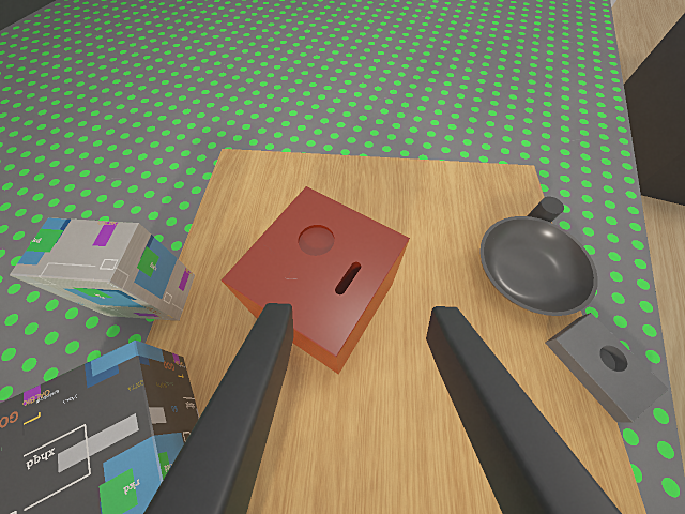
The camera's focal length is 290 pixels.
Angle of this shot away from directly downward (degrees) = 28
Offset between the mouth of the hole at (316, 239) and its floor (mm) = 3
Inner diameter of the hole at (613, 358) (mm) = 18
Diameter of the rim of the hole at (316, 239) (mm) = 23
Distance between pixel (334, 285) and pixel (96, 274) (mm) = 137
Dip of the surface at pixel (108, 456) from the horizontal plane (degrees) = 0
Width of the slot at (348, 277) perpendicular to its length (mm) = 6
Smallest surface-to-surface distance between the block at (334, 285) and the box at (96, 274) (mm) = 61
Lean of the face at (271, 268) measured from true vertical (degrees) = 90
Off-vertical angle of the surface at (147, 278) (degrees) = 0
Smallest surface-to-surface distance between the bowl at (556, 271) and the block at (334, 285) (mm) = 71
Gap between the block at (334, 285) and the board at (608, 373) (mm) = 126
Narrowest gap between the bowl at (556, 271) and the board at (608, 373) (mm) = 9
